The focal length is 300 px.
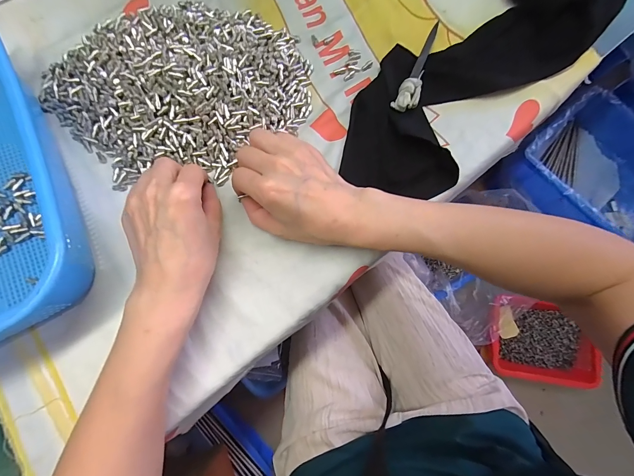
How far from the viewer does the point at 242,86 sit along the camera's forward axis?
29.6cm

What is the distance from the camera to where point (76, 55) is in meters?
0.307

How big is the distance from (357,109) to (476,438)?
1.281 ft

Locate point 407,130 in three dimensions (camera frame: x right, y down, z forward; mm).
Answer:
(87, -104, 292)

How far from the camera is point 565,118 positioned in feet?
2.576

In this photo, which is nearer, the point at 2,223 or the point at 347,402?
the point at 2,223

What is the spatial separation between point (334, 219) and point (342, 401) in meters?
0.297

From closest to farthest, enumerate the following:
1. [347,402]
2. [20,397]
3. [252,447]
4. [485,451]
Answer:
[20,397] → [485,451] → [347,402] → [252,447]

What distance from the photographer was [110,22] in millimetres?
327

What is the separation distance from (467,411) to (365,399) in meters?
0.126

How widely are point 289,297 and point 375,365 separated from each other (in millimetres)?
273

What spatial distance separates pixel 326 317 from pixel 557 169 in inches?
32.64

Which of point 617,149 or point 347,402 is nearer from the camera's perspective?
point 347,402

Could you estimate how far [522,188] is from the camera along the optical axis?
0.819 metres

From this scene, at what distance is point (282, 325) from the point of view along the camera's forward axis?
0.868 feet

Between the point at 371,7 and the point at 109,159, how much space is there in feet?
1.046

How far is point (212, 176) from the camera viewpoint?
0.957 feet

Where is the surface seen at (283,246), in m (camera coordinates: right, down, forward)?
(-0.031, 0.008, 0.276)

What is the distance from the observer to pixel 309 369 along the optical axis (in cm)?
45.1

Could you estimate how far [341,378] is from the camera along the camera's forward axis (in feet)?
1.427

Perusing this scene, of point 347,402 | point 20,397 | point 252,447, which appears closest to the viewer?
point 20,397

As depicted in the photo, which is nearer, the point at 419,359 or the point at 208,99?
the point at 208,99

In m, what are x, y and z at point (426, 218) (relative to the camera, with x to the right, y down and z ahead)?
(0.084, -0.015, 0.233)
